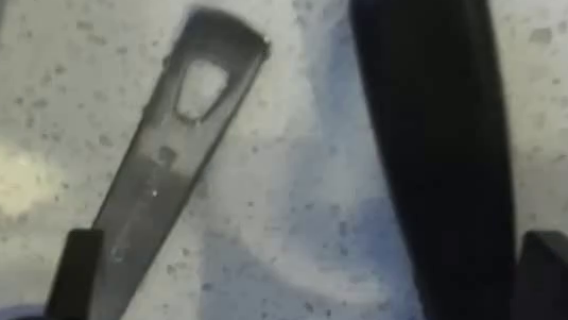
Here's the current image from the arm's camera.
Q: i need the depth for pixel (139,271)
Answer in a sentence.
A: The estimated depth of pixel (139,271) from the camera is 8.5 in.
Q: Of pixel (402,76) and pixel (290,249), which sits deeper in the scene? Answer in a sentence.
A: Between pixel (402,76) and pixel (290,249), the object deeper in the scene is pixel (290,249).
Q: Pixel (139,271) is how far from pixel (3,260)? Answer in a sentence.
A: Measured in 3D, the distance from pixel (3,260) to pixel (139,271) is 1.6 in.
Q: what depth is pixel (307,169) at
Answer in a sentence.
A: Measured from the camera, pixel (307,169) is 8.2 in away.
